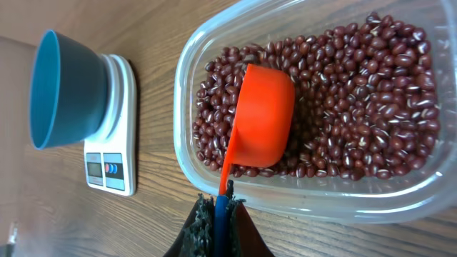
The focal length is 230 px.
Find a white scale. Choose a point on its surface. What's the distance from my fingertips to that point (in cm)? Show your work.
Where the fingertips would meet: at (226, 212), depth ≈ 9.5 cm
White scale: at (110, 145), depth ≈ 35.2 cm
Forward = object depth - fingertip depth = 35.2 - 9.5 = 25.7 cm
Right of the fingertips ≈ -17.7 cm
Down from the fingertips ≈ -0.8 cm
Total distance = sqrt(forward^2 + right^2 + down^2) = sqrt(25.7^2 + (-17.7)^2 + (-0.8)^2) = 31.2 cm
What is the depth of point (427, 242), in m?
0.133
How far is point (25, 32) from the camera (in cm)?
77.0
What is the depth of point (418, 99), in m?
0.116
